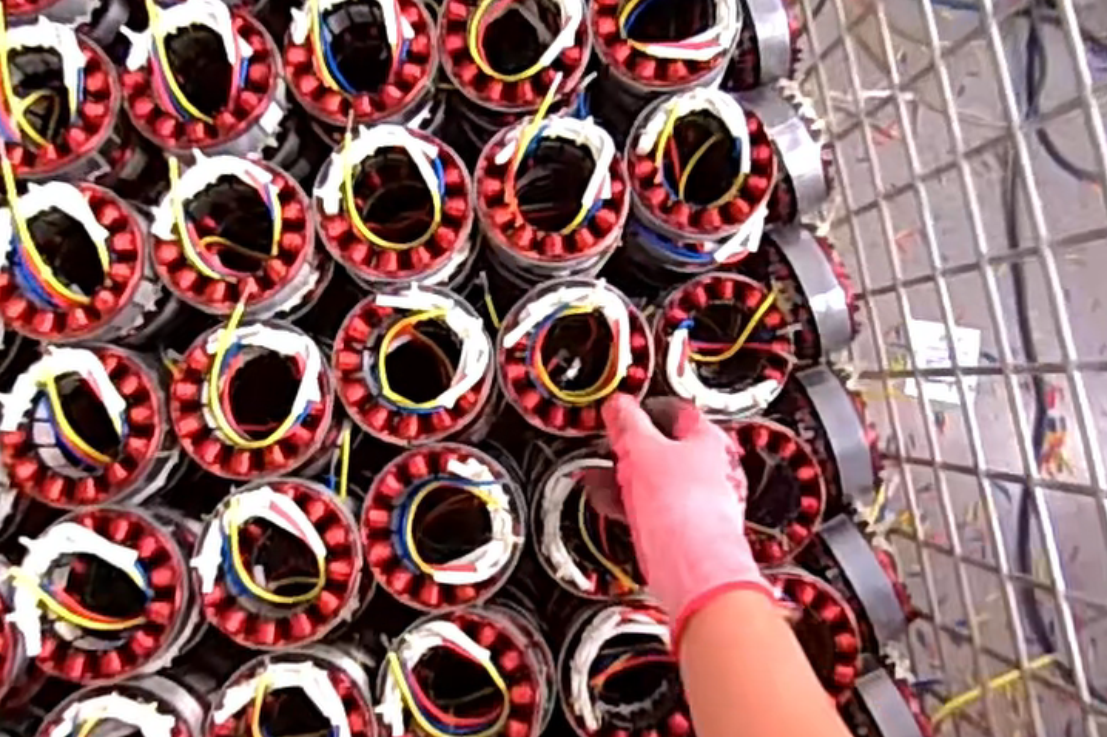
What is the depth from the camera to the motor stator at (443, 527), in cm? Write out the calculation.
Edges: (443, 442), (443, 610)
Real span across the view ≈ 9.1 cm
Apparent span = 610 − 442 = 168 px
Focal length ≈ 990 px
Depth = focal length × real span ÷ apparent span = 990 × 9.1 ÷ 168 = 53.6 cm
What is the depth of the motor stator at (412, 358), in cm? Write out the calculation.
Edges: (331, 367), (495, 367)
Real span across the view ≈ 9.2 cm
Apparent span = 495 − 331 = 164 px
Depth = focal length × real span ÷ apparent span = 990 × 9.2 ÷ 164 = 55.5 cm
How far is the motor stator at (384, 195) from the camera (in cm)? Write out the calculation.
Edges: (393, 123), (393, 287)
Real span across the view ≈ 9.4 cm
Apparent span = 287 − 123 = 164 px
Depth = focal length × real span ÷ apparent span = 990 × 9.4 ÷ 164 = 56.7 cm
